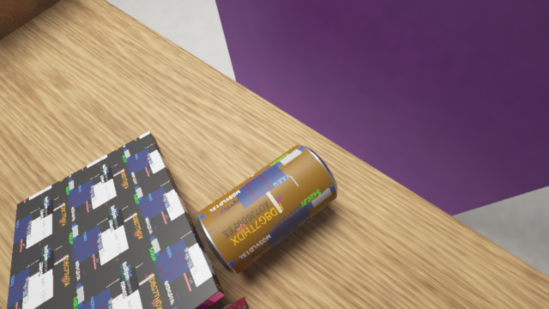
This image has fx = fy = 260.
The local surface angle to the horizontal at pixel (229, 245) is 25°.
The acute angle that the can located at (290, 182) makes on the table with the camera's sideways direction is 36°.
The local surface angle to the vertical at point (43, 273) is 73°.
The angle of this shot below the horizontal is 66°.
